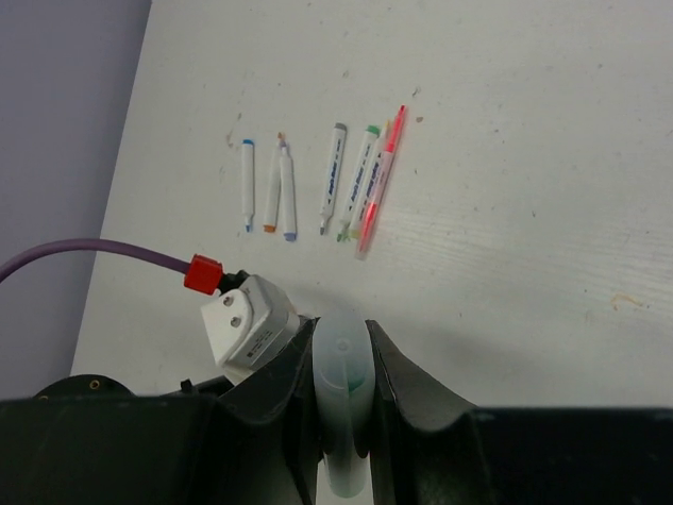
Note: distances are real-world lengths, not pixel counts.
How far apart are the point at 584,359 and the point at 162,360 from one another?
0.50 metres

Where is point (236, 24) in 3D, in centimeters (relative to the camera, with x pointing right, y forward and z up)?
(-13.3, 55.9, 30.2)

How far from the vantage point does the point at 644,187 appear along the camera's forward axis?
0.26 m

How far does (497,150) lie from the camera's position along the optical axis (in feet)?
1.07

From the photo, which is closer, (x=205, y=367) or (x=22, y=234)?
(x=205, y=367)

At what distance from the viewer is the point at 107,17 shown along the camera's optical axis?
70.6 centimetres

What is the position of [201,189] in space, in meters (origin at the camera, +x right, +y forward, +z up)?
(-0.178, 0.556, 0.082)

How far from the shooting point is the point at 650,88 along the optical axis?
0.27 meters

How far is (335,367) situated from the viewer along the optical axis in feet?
0.31

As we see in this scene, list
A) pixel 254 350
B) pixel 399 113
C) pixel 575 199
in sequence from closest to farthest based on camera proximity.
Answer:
pixel 254 350, pixel 575 199, pixel 399 113

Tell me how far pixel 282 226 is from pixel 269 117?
13.7 centimetres

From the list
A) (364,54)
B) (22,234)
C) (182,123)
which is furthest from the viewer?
(22,234)

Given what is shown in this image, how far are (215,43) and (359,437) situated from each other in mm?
611

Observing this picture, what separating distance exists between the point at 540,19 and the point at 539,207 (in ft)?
0.49

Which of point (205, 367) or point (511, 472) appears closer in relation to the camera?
point (511, 472)

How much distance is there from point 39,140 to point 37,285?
235 mm

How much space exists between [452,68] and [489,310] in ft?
0.68

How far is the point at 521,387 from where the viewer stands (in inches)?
11.48

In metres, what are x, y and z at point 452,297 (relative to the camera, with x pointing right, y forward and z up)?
(0.093, 0.332, -0.036)

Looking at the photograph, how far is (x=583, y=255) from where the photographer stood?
28.0 cm

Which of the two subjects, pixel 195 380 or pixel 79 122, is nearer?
pixel 195 380

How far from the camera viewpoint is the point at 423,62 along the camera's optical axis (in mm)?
377

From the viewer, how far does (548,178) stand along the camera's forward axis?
0.30 metres
